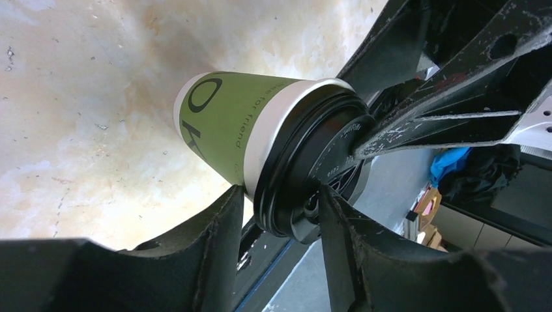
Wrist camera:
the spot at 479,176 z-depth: 30.0 in
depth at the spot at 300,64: 11.0 in
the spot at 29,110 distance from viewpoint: 5.8 in
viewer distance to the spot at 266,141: 5.0 in
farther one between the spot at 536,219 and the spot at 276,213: the spot at 536,219
